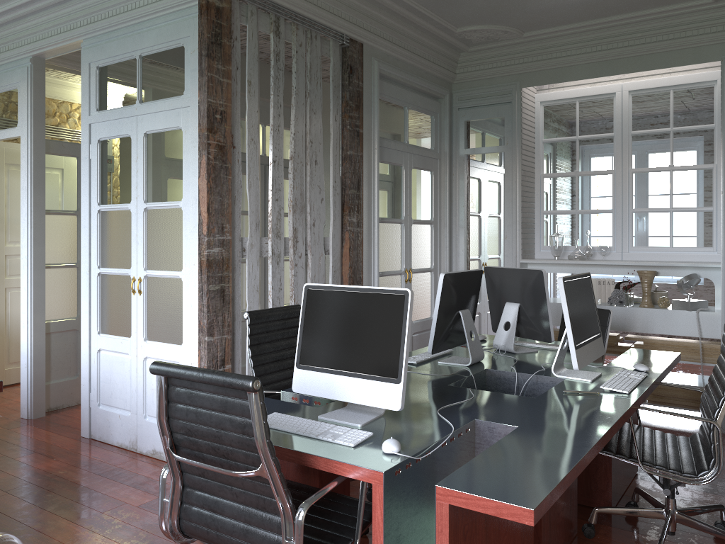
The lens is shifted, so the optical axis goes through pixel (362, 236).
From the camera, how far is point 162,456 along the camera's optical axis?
3911 mm

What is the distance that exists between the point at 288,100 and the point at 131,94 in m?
2.11

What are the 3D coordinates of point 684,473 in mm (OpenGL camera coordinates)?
(1322, -969, -2569)

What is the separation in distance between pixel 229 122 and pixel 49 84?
377 centimetres

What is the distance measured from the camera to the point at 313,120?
13.4 feet

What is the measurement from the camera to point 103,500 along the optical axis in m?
3.33

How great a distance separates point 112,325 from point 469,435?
287 cm

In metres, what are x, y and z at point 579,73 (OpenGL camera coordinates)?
(1.75, 1.32, -5.04)

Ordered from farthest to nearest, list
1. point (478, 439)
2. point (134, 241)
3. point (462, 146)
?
point (462, 146), point (134, 241), point (478, 439)

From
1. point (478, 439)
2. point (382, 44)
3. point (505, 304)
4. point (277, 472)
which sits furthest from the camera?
point (382, 44)

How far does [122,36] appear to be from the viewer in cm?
416

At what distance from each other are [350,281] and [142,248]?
1.39m

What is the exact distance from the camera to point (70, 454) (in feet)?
13.2

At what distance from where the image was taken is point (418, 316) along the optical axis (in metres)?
5.29

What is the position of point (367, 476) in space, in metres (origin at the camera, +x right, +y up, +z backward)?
(0.01, -0.69, -1.80)

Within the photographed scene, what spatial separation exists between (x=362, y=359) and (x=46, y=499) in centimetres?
223

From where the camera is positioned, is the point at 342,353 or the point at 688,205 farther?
the point at 688,205

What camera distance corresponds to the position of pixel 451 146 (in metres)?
5.66

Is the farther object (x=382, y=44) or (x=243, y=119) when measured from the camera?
(x=243, y=119)

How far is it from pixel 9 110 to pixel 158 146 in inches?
74.9

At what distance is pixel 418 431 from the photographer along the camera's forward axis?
7.01 feet

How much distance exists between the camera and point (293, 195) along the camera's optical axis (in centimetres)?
392

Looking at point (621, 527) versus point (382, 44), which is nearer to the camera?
point (621, 527)
